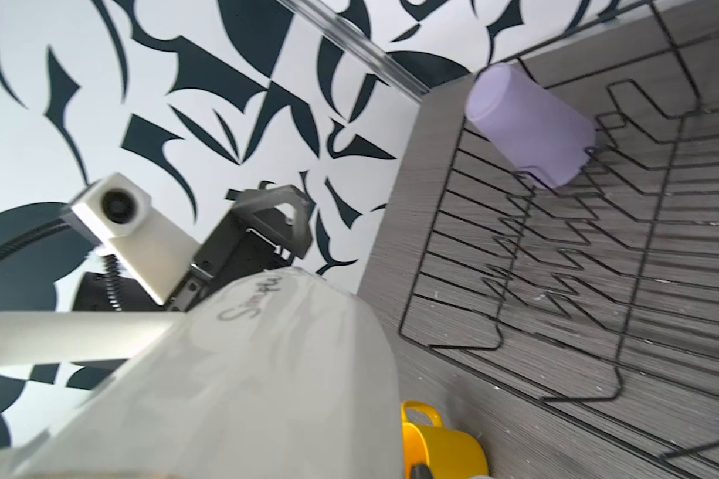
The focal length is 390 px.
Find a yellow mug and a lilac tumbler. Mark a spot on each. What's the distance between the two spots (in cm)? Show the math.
Yellow mug: pixel (443, 448), depth ~ 40.2 cm
Lilac tumbler: pixel (541, 133), depth ~ 39.1 cm
Offset in the image plane ~ 31.3 cm
Depth offset = 40.2 - 39.1 = 1.1 cm
Distance = sqrt(offset in the image plane**2 + depth offset**2) = sqrt(31.3**2 + 1.1**2) = 31.3 cm
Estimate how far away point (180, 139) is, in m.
0.652
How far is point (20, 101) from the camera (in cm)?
55.2
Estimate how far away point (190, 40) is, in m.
0.641
